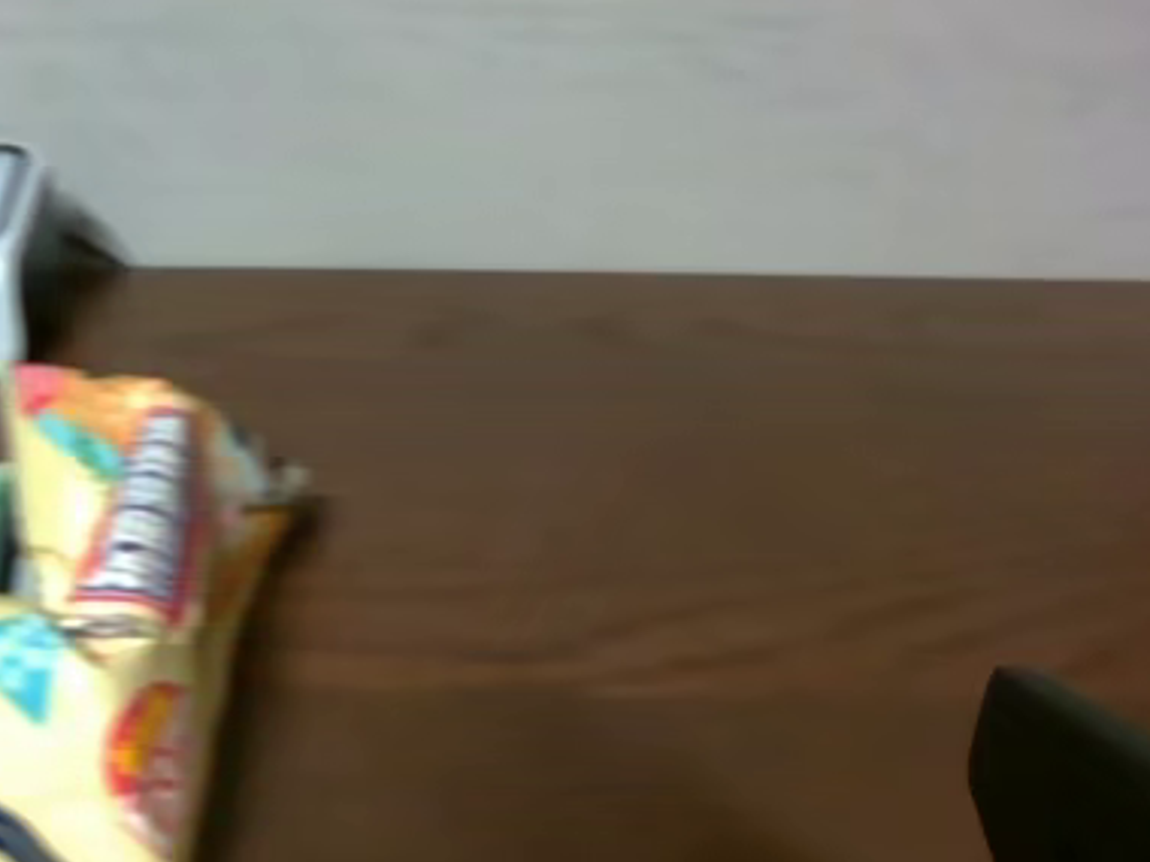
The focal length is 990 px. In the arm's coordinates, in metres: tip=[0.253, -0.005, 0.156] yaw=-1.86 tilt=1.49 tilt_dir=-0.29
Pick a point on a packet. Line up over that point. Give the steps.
Packet: at (83, 666)
Going straight down, the gripper lands: below the image
Offset right in the image ~ -0.086 m
Offset up in the image ~ 0.103 m
Image right, in the arm's axes = (cos(yaw), sin(yaw)) = (cos(-1.86), sin(-1.86)) = (-0.285, -0.958)
Image up, in the arm's axes = (-sin(yaw), cos(yaw)) = (0.958, -0.285)
Move = offset right * image right + offset up * image up = -0.086 * (-0.285, -0.958) + 0.103 * (0.958, -0.285) = (0.123, 0.053) m
Target = tip + move = (0.253, -0.005) + (0.123, 0.053) = (0.376, 0.048) m
Length of the move = sqrt(0.123**2 + 0.053**2) = 0.134 m
Lined up already (within 0.02 m)? 0.134 >= 0.02, so no
